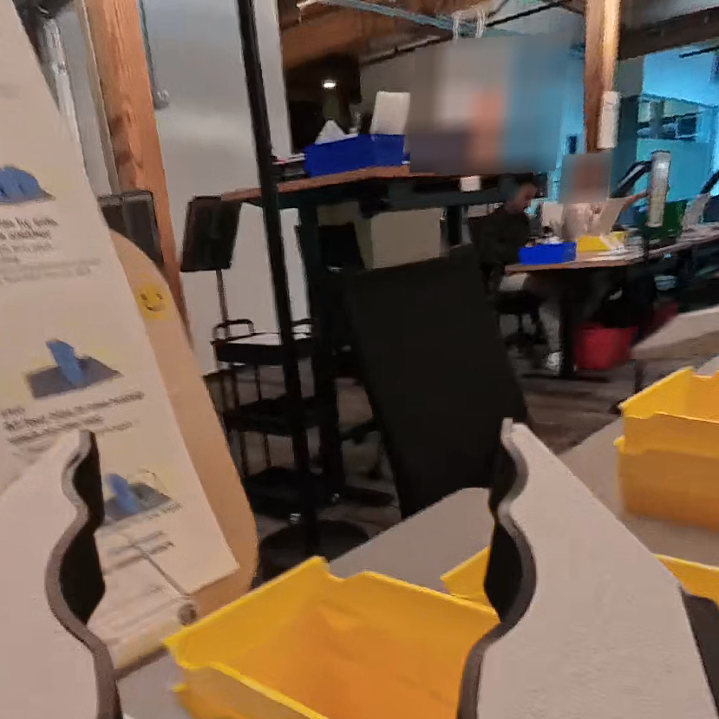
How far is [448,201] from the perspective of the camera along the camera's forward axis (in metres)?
2.809

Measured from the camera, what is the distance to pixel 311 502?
7.141 feet

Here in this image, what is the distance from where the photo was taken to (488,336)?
52.04 inches

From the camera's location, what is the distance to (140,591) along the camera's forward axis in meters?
0.336

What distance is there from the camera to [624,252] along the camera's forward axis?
184.95 inches

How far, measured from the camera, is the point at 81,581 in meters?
0.096

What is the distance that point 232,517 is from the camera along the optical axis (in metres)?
0.402

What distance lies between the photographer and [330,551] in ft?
7.098

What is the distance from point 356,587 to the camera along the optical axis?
346mm
